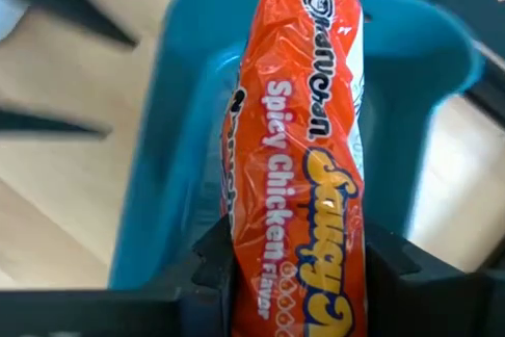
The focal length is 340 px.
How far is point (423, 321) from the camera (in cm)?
5.1
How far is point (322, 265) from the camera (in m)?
0.071
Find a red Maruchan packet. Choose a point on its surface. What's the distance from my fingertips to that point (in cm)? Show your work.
Where the fingertips would meet: pixel (280, 226), depth ≈ 10.9 cm
Red Maruchan packet: pixel (293, 183), depth ≈ 7.6 cm
Forward = object depth − fingertip depth = 7.6 − 10.9 = -3.3 cm
Right of the fingertips ≈ 0.0 cm
Down from the fingertips ≈ -1.5 cm
Total distance = √(forward² + right² + down²) = √((-3.3)² + 0.0² + (-1.5)²) = 3.6 cm
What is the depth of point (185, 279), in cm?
6.2
